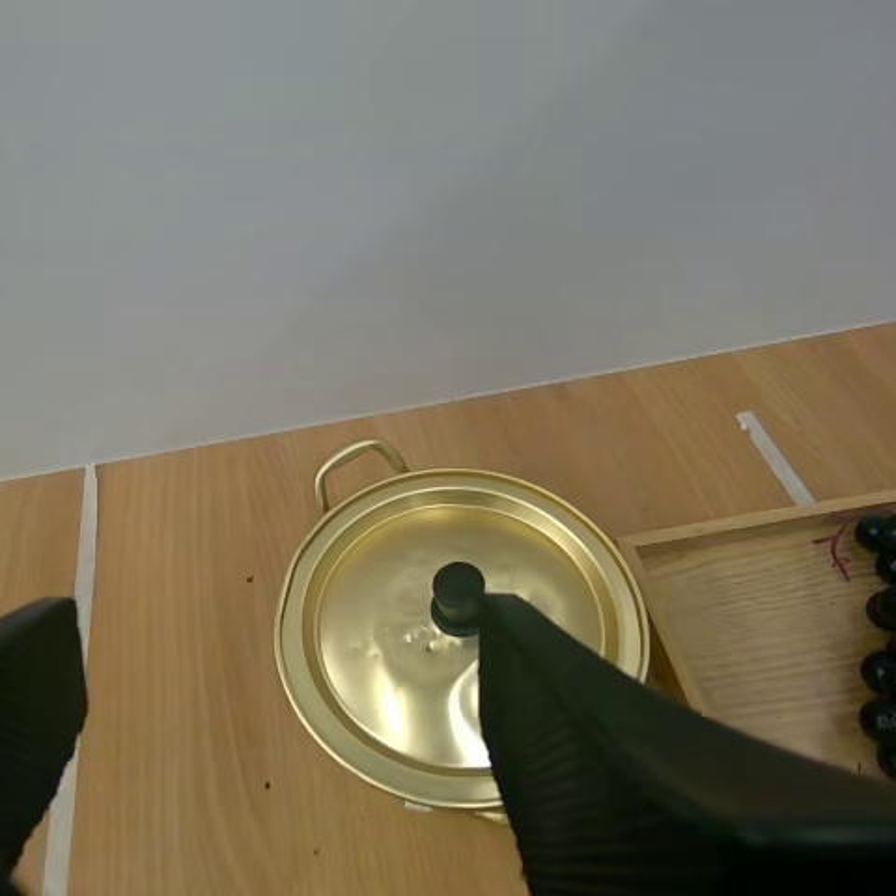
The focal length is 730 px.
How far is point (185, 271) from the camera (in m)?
0.412
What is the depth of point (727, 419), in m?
0.490
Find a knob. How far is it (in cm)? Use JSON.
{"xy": [456, 594], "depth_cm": 31.7}
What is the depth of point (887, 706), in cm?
32.2
